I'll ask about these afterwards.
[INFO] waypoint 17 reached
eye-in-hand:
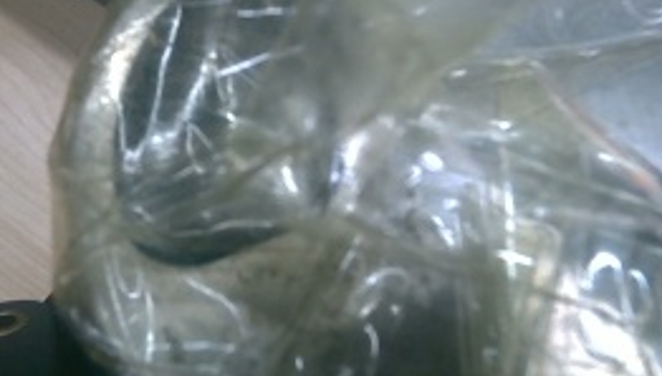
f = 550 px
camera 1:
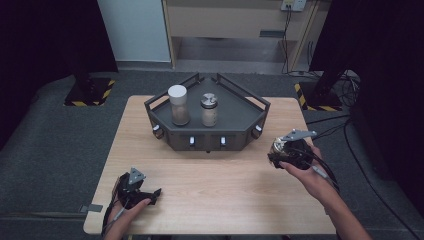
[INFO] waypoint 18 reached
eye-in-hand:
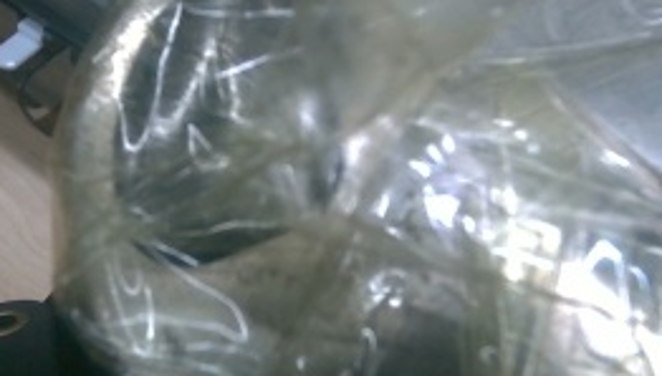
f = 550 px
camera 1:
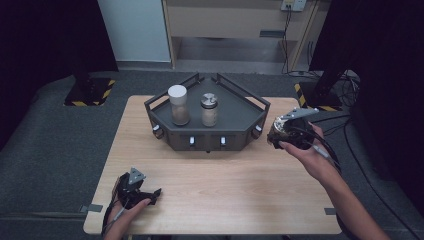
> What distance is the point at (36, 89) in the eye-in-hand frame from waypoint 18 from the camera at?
21.6 centimetres
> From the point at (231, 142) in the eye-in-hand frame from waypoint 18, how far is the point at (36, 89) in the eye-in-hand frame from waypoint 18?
12.5 centimetres
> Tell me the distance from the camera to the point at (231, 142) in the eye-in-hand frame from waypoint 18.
13.9 centimetres
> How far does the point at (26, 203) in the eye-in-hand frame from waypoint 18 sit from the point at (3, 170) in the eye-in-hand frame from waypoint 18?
2.4 centimetres
